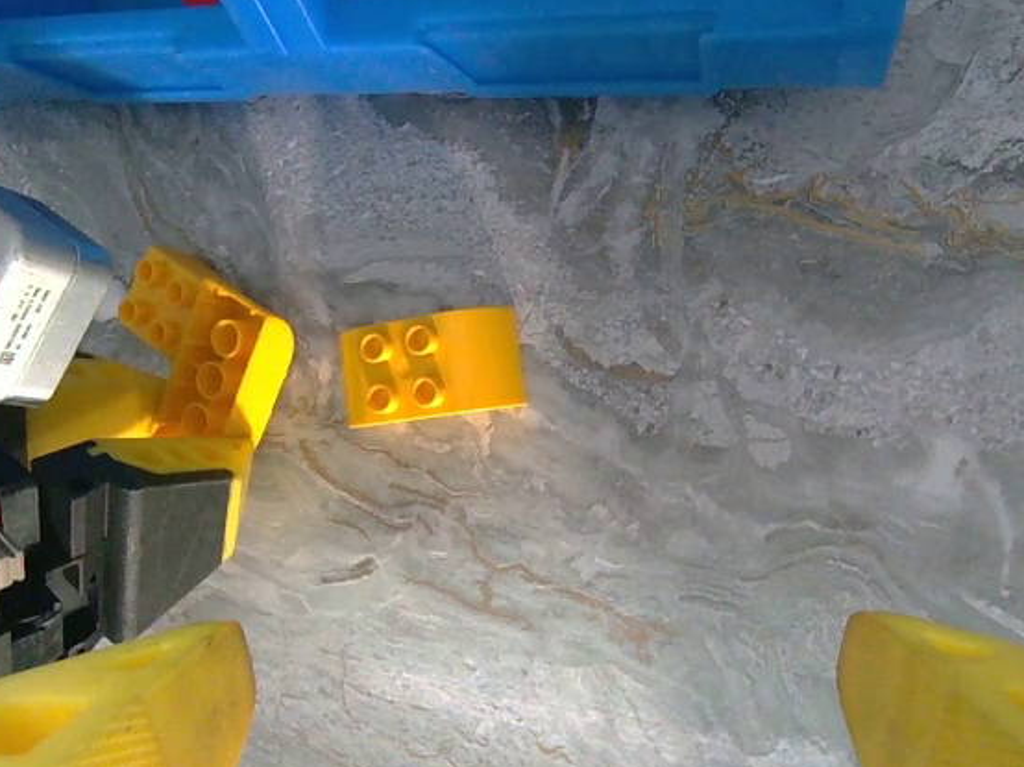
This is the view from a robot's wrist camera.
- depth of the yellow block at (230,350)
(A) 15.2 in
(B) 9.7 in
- B
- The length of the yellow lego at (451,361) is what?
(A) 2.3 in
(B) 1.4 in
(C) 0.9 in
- A
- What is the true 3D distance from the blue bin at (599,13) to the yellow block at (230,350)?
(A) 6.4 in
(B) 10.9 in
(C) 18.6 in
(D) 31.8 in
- A
